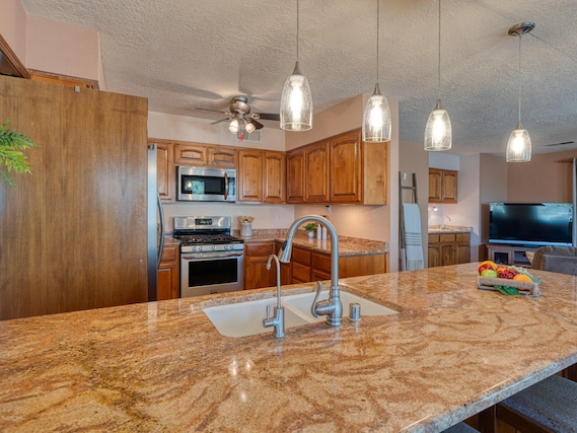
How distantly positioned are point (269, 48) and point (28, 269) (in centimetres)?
200

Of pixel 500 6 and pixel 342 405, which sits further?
pixel 500 6

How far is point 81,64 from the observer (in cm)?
215

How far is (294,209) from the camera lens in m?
5.08

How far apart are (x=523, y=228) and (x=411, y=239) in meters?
3.05

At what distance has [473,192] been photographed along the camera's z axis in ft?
20.2

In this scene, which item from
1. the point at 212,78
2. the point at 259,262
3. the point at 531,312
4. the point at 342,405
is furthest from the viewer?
the point at 259,262

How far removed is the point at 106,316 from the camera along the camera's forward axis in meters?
1.21

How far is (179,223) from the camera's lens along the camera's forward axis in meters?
4.28

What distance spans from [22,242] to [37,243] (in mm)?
58

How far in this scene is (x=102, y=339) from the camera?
101 centimetres

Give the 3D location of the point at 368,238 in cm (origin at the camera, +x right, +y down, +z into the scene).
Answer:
(89, 25, 349)

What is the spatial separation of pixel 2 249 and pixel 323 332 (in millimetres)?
1648

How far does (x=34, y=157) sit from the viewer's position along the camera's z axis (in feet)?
5.40

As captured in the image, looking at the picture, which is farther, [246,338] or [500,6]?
[500,6]

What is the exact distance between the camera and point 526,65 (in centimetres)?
244

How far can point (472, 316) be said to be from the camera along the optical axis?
1.21 meters

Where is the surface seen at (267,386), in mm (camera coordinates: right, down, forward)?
(-49, 400, 747)

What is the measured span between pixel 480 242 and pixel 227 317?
20.3 feet

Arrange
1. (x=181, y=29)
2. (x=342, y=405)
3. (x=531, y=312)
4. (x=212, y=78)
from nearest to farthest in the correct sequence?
(x=342, y=405) < (x=531, y=312) < (x=181, y=29) < (x=212, y=78)

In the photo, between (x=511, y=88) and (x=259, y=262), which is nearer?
(x=511, y=88)

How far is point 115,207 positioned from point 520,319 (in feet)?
6.59

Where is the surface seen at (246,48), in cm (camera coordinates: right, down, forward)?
(-30, -121, 230)
